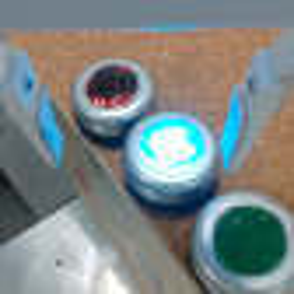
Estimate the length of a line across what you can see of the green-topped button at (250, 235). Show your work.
True size ~ 3.8 cm
Edges: (250, 208), (250, 274)
Size in pixels = 274 - 208 = 66 px
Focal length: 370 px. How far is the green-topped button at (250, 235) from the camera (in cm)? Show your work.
Depth = focal length * true size / size in pixels = 370 * 3.8 / 66 = 21.3 cm
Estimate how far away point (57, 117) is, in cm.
37.7
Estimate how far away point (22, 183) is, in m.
1.457
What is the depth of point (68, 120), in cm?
33.0
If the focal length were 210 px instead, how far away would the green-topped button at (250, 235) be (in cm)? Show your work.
Depth = focal length * true size / size in pixels = 210 * 3.8 / 66 = 12.1 cm
